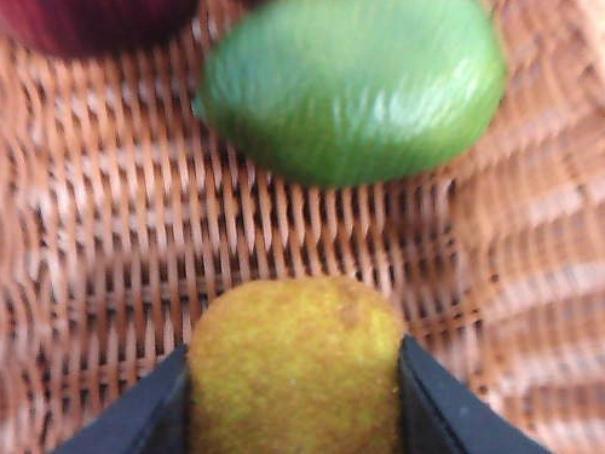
If I'm looking through this camera, how far away is the wicker basket at x=117, y=235? If it isn't there, say 'N/A'.
about 170 mm
Find the depth of the spot at x=134, y=214.
about 171 mm
Estimate the camera's range to the green fruit at x=353, y=73. If it isn't there, say 'N/A'.
about 134 mm
the depth at the spot at x=70, y=171?
about 172 mm
